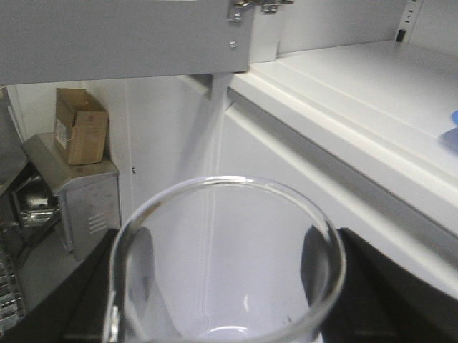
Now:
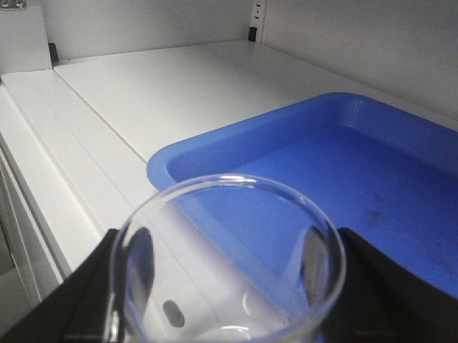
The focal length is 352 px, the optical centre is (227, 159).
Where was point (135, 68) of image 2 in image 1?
[334, 62]
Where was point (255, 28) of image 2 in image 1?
[403, 31]
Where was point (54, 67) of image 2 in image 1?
[276, 59]
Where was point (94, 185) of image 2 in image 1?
[401, 139]
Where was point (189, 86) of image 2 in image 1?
[388, 76]
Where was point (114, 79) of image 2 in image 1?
[328, 70]
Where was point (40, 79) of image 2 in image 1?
[278, 68]
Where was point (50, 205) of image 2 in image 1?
[377, 151]
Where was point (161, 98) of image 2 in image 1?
[377, 84]
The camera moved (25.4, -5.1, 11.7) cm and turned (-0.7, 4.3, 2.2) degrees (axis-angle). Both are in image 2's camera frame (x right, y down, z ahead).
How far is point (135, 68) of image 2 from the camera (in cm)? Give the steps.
In image 1: (334, 62)
Lens distortion: small
Without the rotation = (334, 62) rotated by (0.7, -4.3, -2.2) degrees = (302, 56)
Disparity in x = 302 - 135 = 167 px
Pixels from centre = 302 - 227 = 75 px
Depth = (focal length · move right - pixels from centre · move ahead) / disparity = (352 · 25.4 - 75 · 11.7) / 167 = (8940.8 - 877.5) / 167 = 8063.3 / 167 = 48.3 cm
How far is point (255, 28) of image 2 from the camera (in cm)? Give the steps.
In image 1: (403, 31)
Lens distortion: small
Without the rotation = (403, 31) rotated by (0.7, -4.3, -2.2) degrees = (367, 24)
Disparity in x = 367 - 255 = 112 px
Pixels from centre = 367 - 227 = 140 px
Depth = (focal length · move right - pixels from centre · move ahead) / disparity = (352 · 25.4 - 140 · 11.7) / 112 = (8940.8 - 1638) / 112 = 7302.8 / 112 = 65.2 cm
